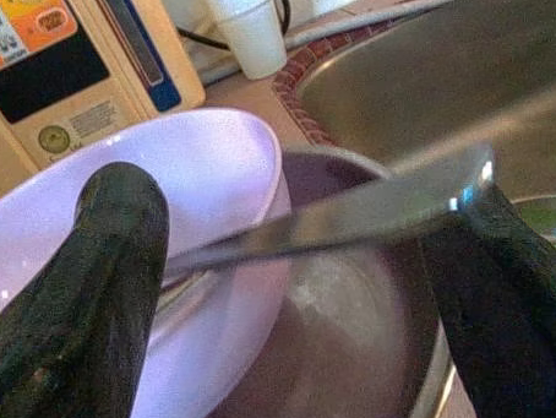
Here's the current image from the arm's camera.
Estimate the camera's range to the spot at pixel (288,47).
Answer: 41.6 cm.
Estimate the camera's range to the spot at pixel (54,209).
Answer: 21.2 cm.
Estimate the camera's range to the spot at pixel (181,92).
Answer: 32.2 cm.
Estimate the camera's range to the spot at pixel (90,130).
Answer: 31.5 cm.
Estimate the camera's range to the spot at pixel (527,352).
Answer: 6.8 cm.
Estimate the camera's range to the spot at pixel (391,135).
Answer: 43.4 cm.
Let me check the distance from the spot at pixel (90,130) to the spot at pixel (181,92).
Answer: 6.5 cm.
